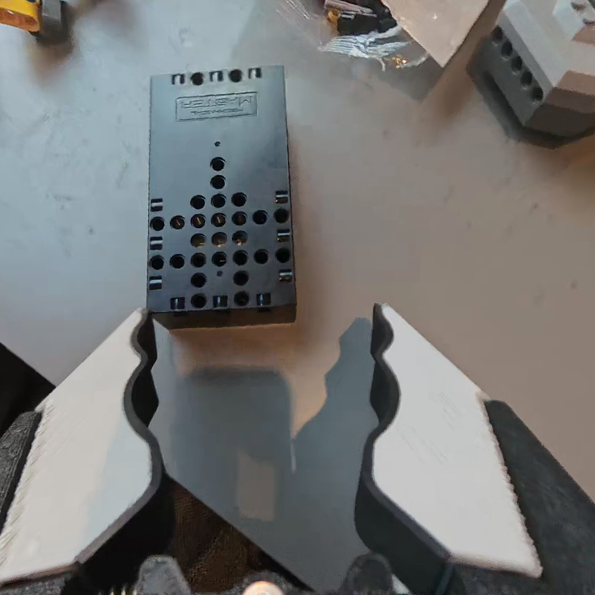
The distance from the camera to the black perforated box @ 218,201 is 16.3 cm.
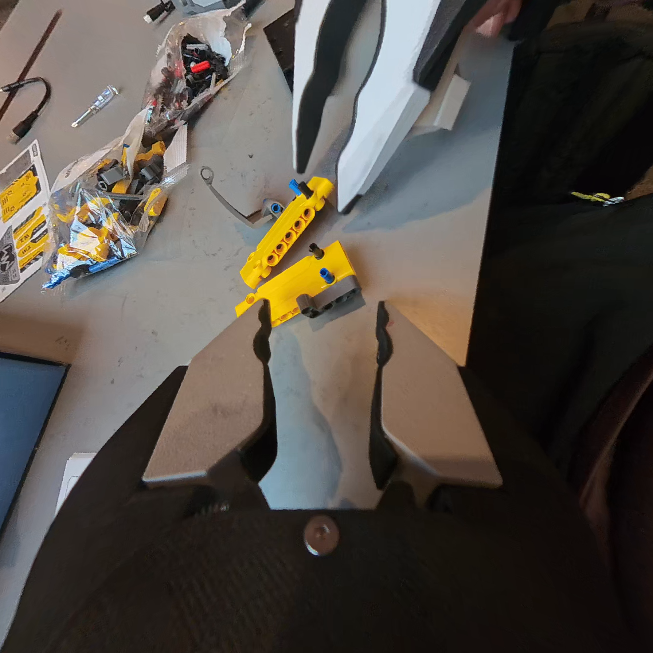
The distance from the camera to the surface at 109,189 is 23.4 cm.
